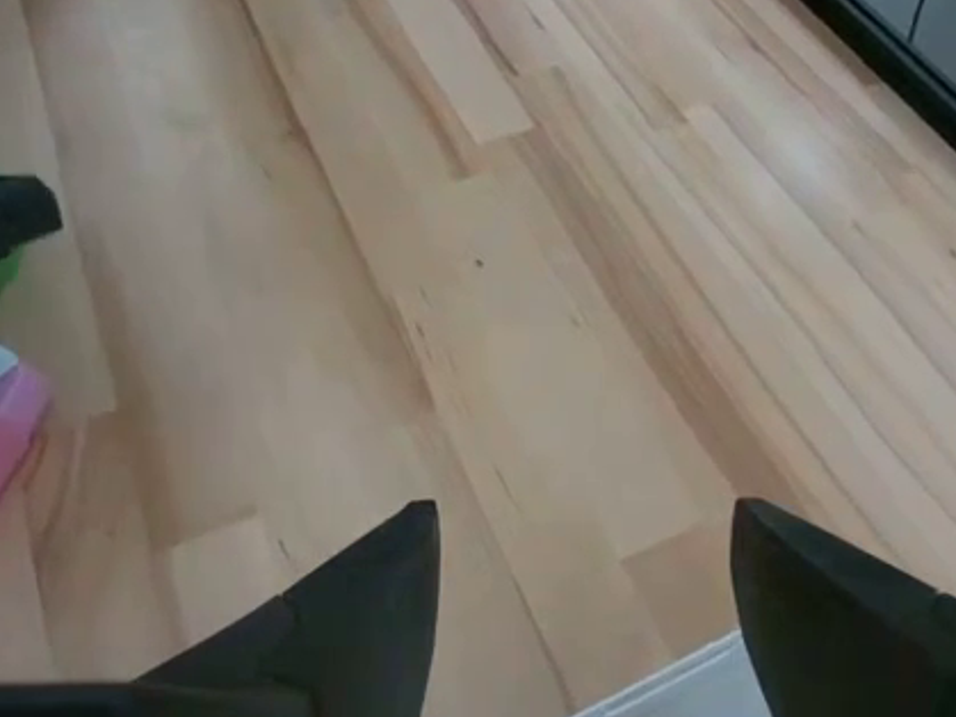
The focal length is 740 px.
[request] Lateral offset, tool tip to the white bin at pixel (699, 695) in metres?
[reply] right by 0.049 m
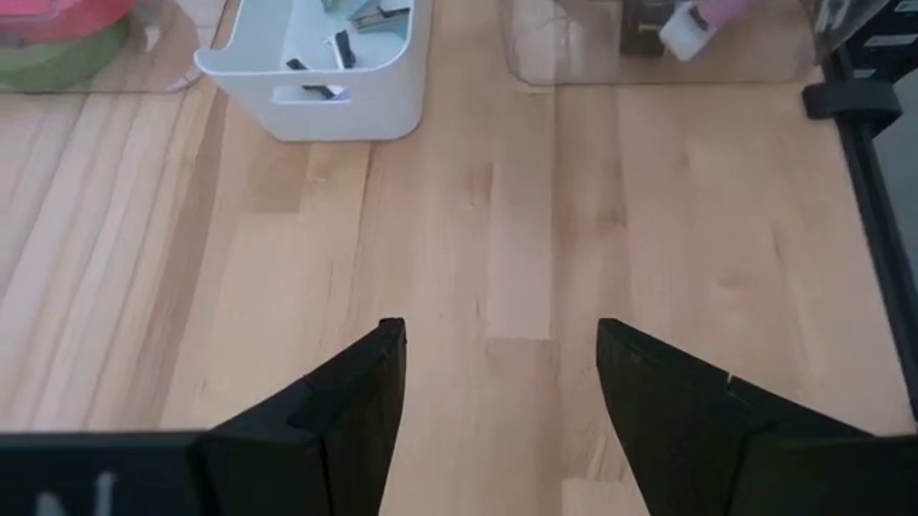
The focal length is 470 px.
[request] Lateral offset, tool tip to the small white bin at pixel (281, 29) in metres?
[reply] left by 0.160 m
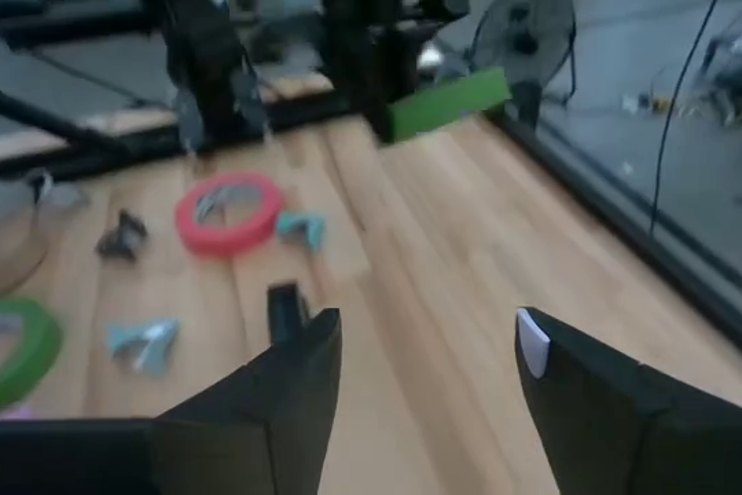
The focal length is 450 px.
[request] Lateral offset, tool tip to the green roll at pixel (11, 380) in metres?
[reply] left by 0.326 m
